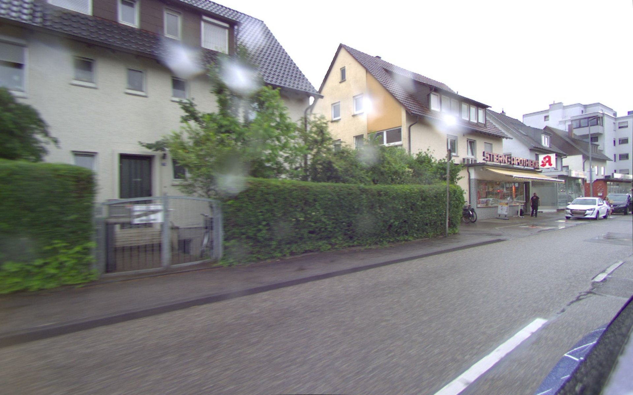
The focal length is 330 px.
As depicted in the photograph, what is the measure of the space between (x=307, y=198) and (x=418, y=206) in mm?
4279

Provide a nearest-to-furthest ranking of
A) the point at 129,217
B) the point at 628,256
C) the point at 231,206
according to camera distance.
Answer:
1. the point at 129,217
2. the point at 231,206
3. the point at 628,256

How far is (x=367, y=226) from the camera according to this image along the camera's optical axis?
29.7 ft

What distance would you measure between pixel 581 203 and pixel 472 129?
847 centimetres

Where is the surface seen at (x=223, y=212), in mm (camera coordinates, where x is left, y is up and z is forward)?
(1816, -375, 6694)

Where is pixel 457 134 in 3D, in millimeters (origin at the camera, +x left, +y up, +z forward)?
(-9954, 3893, 22484)

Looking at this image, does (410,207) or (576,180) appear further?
(576,180)

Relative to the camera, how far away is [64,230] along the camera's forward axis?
16.0ft

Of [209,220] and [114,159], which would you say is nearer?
[209,220]

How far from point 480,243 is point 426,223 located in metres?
1.67

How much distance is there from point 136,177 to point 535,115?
7615 centimetres

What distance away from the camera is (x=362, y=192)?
8.98 meters

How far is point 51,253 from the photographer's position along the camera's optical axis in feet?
15.8

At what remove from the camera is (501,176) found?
71.8 ft

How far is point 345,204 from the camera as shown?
850cm

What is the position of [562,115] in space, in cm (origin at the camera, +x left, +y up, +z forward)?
(-4663, 1399, 6096)

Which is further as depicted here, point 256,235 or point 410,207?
point 410,207

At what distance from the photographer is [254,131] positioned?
7713 mm

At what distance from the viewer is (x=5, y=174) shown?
445 centimetres

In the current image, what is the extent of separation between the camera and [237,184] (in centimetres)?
654

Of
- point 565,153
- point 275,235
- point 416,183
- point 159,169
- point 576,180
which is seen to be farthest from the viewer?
point 565,153

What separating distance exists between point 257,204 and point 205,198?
103 centimetres

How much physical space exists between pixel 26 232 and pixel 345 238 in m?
6.36
